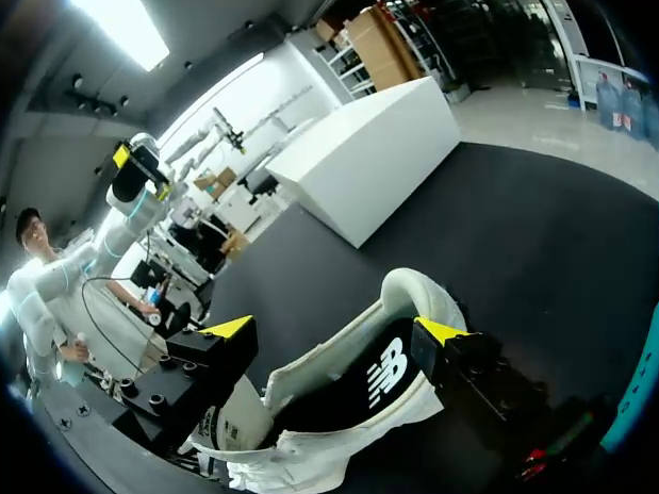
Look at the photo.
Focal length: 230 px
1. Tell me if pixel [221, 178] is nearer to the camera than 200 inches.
yes
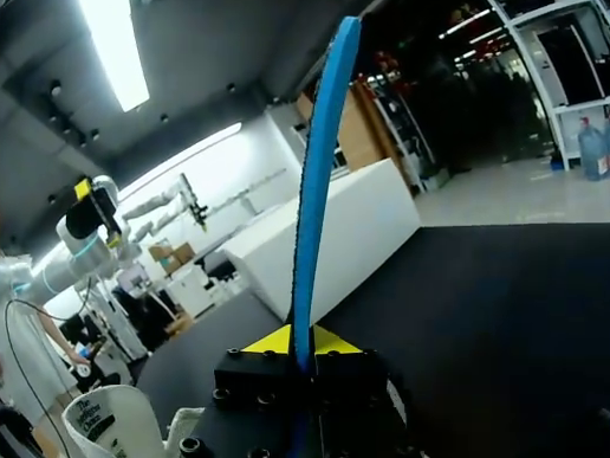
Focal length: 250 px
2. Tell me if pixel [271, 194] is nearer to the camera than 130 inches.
no
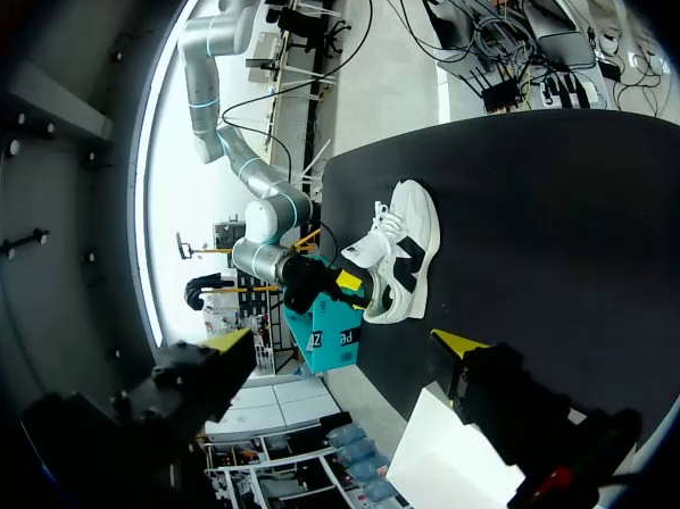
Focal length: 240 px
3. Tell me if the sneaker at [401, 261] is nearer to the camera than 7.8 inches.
no
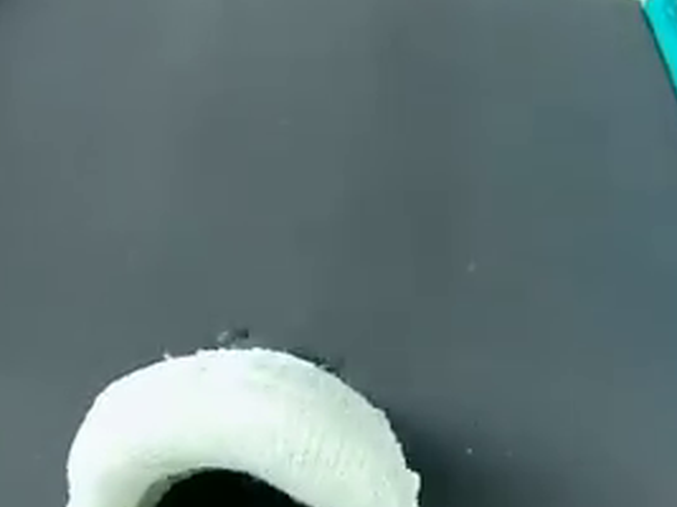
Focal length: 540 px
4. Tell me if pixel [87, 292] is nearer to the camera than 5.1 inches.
no
